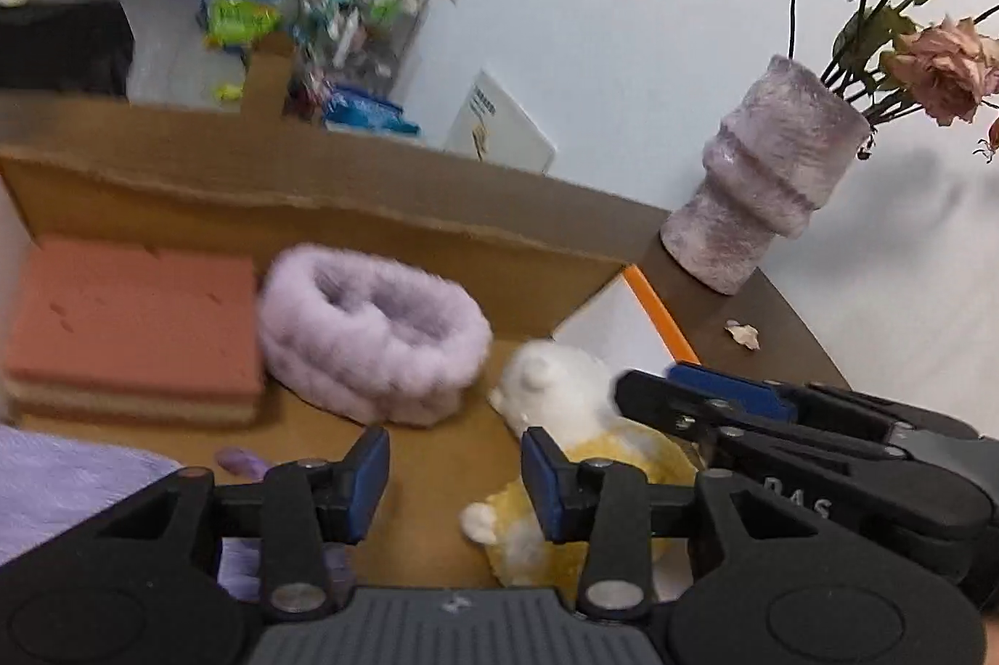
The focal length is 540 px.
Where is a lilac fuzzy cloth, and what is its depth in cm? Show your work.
Position in the image: (370, 337)
Edges: (261, 298), (475, 378)
Apparent size = √((475 − 261)² + (378 − 298)²) = 228 px
True size ≈ 8.9 cm
Distance from the camera = focal length × true size / apparent size = 540 × 8.9 / 228 = 21.1 cm
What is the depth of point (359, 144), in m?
0.411
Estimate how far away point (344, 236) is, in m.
0.229
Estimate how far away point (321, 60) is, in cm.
180.2
